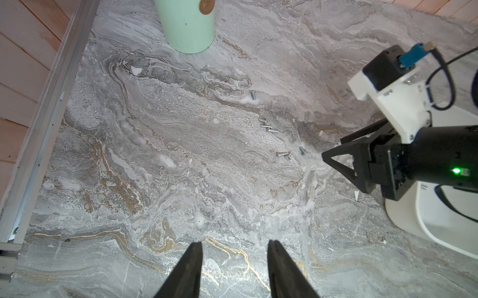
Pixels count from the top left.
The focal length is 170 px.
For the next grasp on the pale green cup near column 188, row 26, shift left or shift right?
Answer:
left
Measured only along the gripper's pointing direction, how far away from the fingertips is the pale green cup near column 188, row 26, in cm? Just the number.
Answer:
29
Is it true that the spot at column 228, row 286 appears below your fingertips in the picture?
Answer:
yes
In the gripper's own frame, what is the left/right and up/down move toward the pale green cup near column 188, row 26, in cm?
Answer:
left: 8, then up: 14
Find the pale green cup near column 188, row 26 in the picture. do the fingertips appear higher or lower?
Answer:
lower
